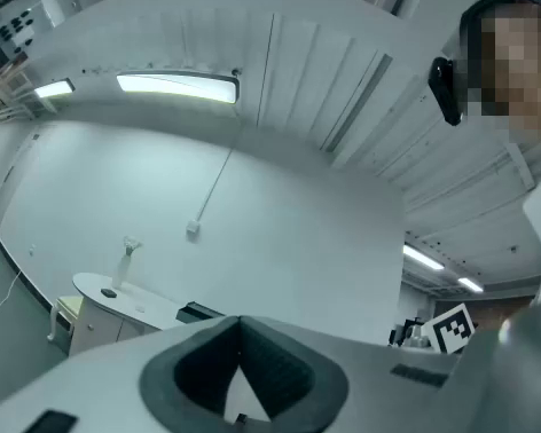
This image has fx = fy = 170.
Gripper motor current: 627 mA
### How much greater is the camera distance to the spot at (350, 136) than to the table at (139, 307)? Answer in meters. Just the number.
0.86

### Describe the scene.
This is a tilted, wide-angle view of a room with a pale wall and a ribbed ceiling with strip lights. A large pale surface and a dark gripper fill the foreground, with a small rounded table holding a white vase behind them. A black-and-white patterned marker is at the right, and part of a person with a pixelated face is at the upper right.

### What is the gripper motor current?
The gripper motor current is 627 mA.

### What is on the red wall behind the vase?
The wall behind the vase is white, not red, and it has a small box with a cable or conduit running up from it.

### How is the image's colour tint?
The image has a cool, bluish-green tint.

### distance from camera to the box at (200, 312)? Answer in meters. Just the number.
0.86

